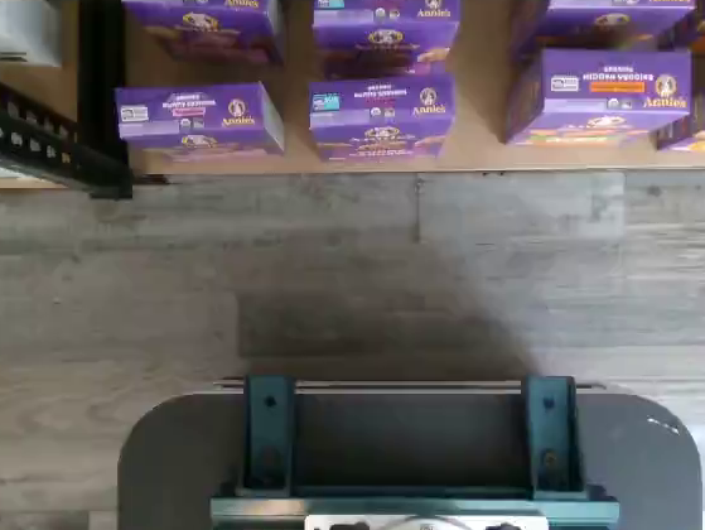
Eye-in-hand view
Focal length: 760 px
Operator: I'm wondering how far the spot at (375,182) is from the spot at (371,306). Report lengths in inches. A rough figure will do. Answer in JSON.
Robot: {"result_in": 6}
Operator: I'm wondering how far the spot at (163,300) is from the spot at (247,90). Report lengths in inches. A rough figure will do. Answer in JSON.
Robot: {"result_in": 15}
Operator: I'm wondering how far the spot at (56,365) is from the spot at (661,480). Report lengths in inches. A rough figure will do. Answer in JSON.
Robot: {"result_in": 30}
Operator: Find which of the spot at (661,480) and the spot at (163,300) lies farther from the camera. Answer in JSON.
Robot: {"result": "spot at (163,300)"}
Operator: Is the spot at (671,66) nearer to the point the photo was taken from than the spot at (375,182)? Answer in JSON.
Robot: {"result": true}
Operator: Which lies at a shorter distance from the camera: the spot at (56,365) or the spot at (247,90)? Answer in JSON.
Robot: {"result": "spot at (247,90)"}
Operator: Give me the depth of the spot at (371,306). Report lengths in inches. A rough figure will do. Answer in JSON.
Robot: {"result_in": 39}
